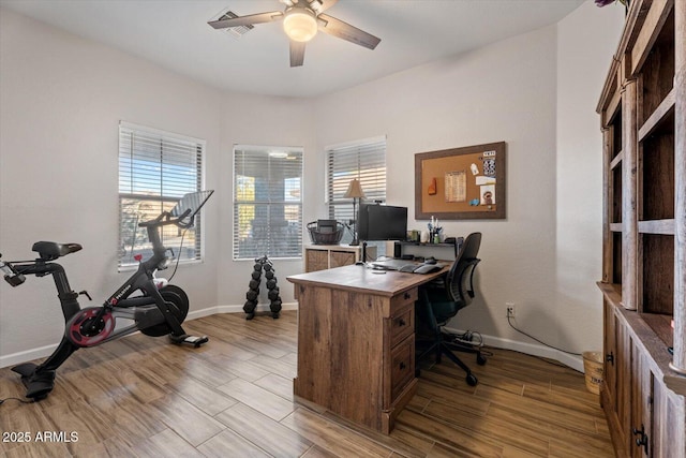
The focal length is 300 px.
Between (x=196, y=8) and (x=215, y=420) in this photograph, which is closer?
(x=215, y=420)

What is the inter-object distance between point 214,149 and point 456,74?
3039mm

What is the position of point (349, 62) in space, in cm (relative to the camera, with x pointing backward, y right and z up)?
(-331, 8, 183)

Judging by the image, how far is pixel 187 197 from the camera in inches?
121

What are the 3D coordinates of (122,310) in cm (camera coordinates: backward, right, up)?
(-262, -192, -71)

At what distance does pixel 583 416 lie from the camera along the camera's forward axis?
72.3 inches

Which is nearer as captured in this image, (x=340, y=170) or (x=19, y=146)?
(x=19, y=146)

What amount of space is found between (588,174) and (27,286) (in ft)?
15.6

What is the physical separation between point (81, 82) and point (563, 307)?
4832 millimetres

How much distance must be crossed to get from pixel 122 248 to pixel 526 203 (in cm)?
407

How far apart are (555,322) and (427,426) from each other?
165 cm

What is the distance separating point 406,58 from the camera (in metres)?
3.22

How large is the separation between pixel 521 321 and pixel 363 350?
1.86 m

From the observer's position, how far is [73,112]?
2.81 metres

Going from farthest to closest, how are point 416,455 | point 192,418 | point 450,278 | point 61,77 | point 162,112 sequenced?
1. point 162,112
2. point 61,77
3. point 450,278
4. point 192,418
5. point 416,455

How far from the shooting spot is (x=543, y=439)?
1.65 meters

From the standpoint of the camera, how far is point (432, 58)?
127 inches

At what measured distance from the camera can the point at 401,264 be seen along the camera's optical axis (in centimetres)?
261

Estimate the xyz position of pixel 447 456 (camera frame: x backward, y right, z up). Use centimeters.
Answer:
(-153, 53, -116)

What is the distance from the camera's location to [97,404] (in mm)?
1941

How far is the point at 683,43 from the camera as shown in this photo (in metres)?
0.71

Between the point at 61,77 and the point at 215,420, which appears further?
the point at 61,77

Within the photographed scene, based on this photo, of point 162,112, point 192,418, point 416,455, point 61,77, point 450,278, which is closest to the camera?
point 416,455
